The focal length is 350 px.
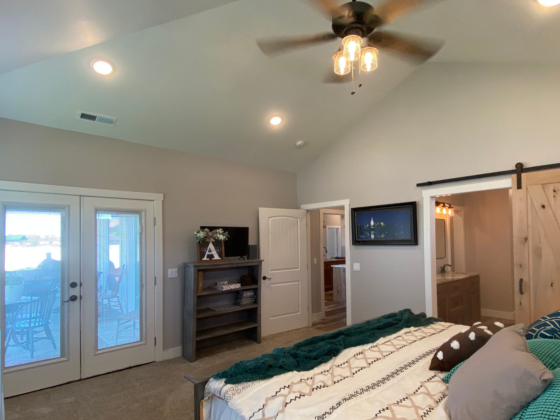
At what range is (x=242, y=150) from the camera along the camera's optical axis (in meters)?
4.92

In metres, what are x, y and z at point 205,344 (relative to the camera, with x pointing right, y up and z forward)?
(-0.97, -1.81, 4.64)

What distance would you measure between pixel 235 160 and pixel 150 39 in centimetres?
223

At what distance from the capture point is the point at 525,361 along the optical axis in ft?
3.58

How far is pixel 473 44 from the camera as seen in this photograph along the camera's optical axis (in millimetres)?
3006

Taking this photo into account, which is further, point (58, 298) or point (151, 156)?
point (151, 156)

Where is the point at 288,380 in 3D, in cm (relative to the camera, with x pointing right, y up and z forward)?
(5, -84, 164)

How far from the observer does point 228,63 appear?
11.2 feet

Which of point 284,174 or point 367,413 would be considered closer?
point 367,413

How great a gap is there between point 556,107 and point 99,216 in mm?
4717

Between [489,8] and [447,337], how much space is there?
2.26 metres

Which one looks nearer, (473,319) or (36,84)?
(36,84)

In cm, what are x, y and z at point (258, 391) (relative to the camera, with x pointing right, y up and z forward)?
(-9, -84, 156)

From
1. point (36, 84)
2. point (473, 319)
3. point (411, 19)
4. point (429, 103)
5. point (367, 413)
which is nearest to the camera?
point (367, 413)

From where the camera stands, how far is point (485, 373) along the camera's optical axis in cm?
117

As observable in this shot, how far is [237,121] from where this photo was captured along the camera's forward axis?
4.29 meters

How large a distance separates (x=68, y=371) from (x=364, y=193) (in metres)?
3.98

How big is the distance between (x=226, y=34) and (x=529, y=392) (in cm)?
319

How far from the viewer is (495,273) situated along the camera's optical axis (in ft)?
18.6

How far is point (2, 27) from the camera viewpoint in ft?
7.27

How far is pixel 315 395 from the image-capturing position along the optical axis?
1483mm

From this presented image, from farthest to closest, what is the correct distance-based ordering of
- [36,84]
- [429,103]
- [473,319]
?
[473,319] → [429,103] → [36,84]

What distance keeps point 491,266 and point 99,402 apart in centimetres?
600
